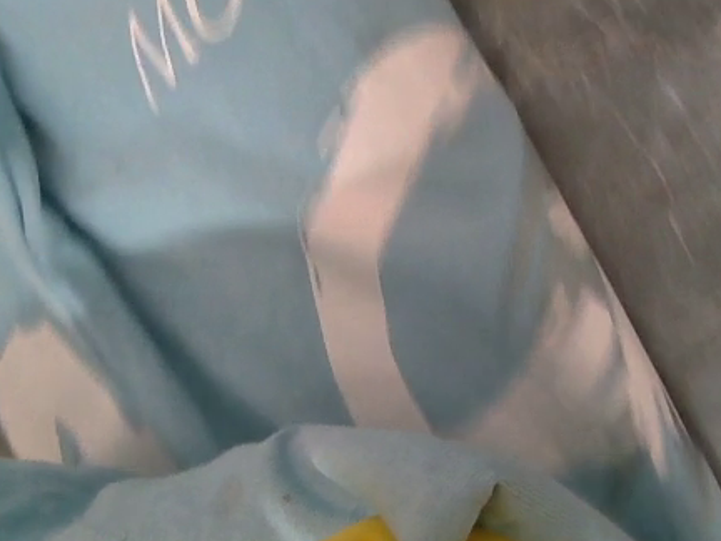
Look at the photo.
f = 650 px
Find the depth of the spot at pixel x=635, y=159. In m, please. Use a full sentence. The estimated depth of the spot at pixel x=635, y=159 from the camera is 0.128 meters.
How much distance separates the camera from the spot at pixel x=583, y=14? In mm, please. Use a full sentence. The range from the camera to the spot at pixel x=583, y=14 is 124 millimeters.
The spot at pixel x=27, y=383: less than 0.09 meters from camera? no
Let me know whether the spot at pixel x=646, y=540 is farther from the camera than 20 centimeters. no
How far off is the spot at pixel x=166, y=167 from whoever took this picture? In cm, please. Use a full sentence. The distance between the lens and the spot at pixel x=166, y=167 is 15.8 centimeters.
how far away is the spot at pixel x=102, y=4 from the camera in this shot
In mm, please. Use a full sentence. The spot at pixel x=102, y=4 is at a depth of 151 millimeters.
